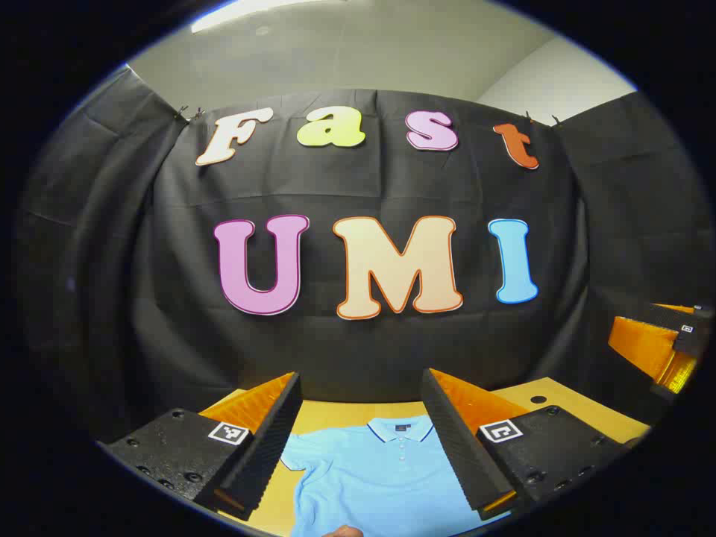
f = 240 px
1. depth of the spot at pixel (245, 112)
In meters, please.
roughly 0.657 m
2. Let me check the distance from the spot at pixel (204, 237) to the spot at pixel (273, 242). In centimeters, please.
roughly 24.2 cm
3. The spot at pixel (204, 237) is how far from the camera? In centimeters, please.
roughly 62.2 cm
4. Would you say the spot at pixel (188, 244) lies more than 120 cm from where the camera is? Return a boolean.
false
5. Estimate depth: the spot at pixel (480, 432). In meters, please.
roughly 0.059 m
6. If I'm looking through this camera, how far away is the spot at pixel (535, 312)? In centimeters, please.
roughly 56.4 cm
